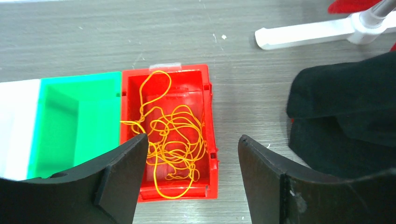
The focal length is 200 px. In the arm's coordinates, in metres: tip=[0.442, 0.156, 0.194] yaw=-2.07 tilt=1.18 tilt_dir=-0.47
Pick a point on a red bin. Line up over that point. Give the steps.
Red bin: at (177, 193)
Going straight down, the gripper lands at: (201, 158)
Error right in the picture ≈ -0.030 m
Error up in the picture ≈ -0.049 m
Picture right, in the arm's axes = (cos(yaw), sin(yaw)) = (cos(-2.07), sin(-2.07)) = (-0.479, -0.878)
Picture up, in the arm's axes = (-sin(yaw), cos(yaw)) = (0.878, -0.479)
Move = error right · picture right + error up · picture up = -0.030 · (-0.479, -0.878) + (-0.049) · (0.878, -0.479) = (-0.029, 0.050) m
New position = tip + move = (0.442, 0.156) + (-0.029, 0.050) = (0.413, 0.206) m
Length of the move = √((-0.029)² + 0.050²) = 0.058 m
Already lined up (within 0.02 m)? 0.058 ≥ 0.02, so no
